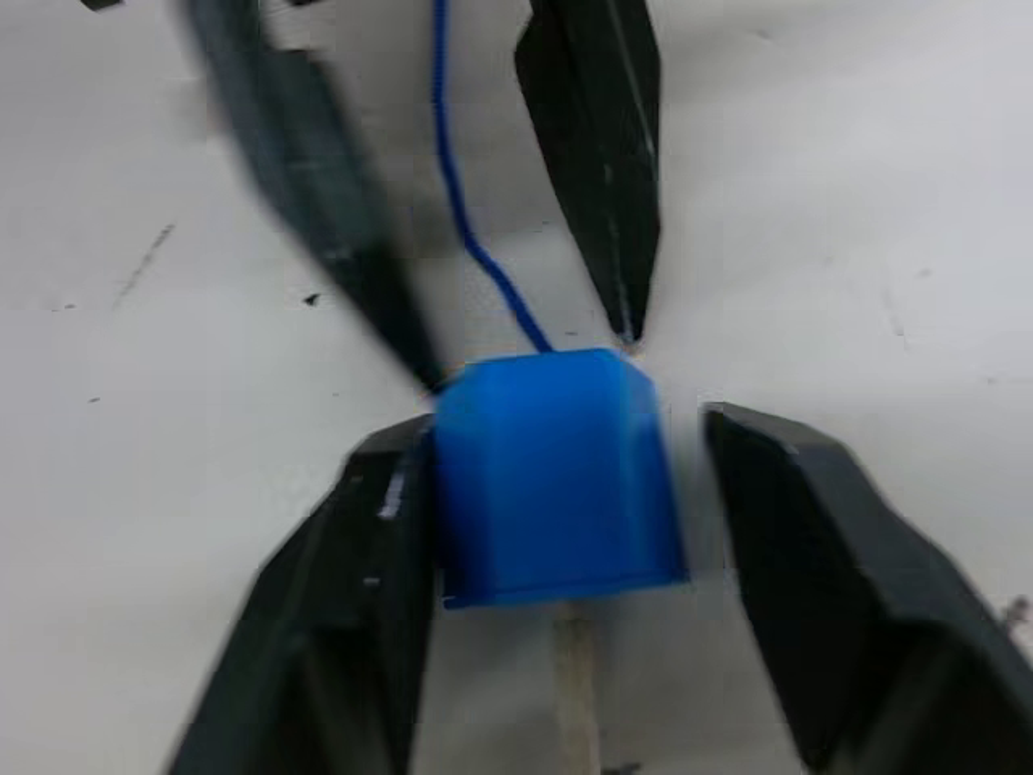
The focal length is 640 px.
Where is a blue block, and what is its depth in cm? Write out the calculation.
Pixel: (554, 480)
Edges: (544, 353), (566, 598)
Size in pixels = √((566 − 544)² + (598 − 353)²) = 246 px
Real size ≈ 3.0 cm
Depth = focal length × real size / size in pixels = 640 × 3.0 / 246 = 7.8 cm
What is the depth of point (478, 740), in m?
0.084
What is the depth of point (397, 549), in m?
0.068
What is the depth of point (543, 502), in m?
0.076
